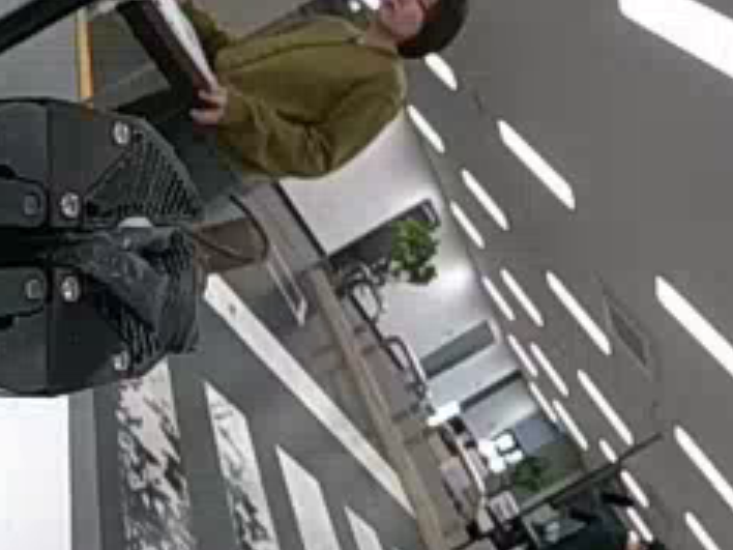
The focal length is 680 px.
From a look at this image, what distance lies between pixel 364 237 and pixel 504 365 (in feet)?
7.297

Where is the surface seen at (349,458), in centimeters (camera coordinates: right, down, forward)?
(-12.7, 146.2, 549.1)

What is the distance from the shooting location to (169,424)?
2.789 meters

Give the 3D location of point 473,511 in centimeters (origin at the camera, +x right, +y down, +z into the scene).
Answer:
(122.5, 267.5, 770.1)

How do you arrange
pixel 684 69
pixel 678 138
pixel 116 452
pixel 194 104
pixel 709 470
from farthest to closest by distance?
pixel 709 470
pixel 678 138
pixel 684 69
pixel 116 452
pixel 194 104

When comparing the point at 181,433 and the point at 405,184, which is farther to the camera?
the point at 405,184

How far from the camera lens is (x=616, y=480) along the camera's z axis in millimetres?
6669

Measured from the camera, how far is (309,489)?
13.257ft

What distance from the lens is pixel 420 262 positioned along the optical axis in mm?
7974

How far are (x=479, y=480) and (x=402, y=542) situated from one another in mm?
2393

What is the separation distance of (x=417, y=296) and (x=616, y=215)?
3.461 metres

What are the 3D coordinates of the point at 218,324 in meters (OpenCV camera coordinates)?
(-0.889, 0.298, 4.195)

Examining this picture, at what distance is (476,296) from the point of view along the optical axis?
803.4cm

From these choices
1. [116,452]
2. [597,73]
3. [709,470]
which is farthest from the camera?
[709,470]

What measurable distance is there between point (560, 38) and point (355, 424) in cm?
427.1

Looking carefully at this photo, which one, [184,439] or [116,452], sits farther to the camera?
[184,439]

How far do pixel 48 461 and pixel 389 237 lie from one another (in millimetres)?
7402

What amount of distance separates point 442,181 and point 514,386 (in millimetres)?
2577

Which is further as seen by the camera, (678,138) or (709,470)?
(709,470)

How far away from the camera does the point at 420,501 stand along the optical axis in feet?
22.863

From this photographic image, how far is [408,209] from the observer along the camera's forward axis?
314.64 inches

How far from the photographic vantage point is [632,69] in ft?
11.571

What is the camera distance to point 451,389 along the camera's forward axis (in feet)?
25.850
